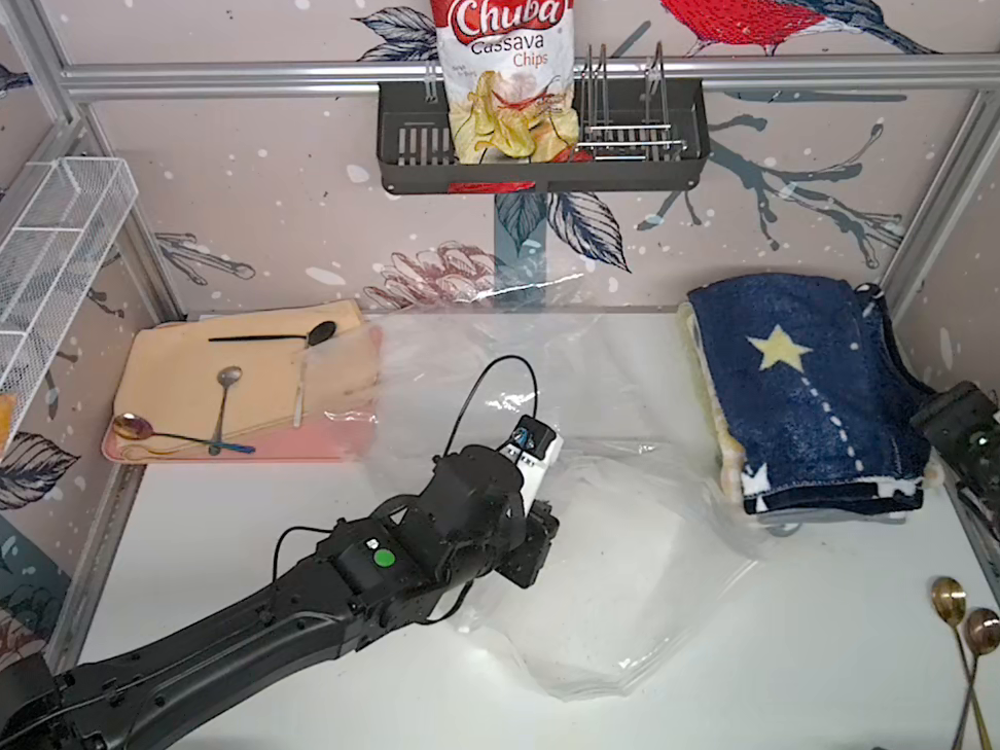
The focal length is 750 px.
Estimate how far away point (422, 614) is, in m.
0.574
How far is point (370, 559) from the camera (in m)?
0.550
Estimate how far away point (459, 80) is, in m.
0.878
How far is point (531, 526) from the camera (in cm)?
67.6
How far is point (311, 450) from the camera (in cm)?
106.4
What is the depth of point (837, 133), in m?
1.067
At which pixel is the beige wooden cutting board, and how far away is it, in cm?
(295, 362), 116.7 cm
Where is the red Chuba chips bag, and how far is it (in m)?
(505, 38), 0.831 m
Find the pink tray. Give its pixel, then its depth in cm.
(291, 381), 114.6 cm
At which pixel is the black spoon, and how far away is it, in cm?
(320, 332), 120.3 cm
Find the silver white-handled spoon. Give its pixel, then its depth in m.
(306, 350), 1.166 m
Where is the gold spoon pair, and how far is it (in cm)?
(948, 597), 89.9 cm
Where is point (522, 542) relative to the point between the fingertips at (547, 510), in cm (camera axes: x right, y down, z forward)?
-3.1, 1.2, -9.6
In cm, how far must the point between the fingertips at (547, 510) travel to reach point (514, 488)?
20.5
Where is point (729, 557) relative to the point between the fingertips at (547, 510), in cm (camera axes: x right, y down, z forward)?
20.1, 5.7, 3.5
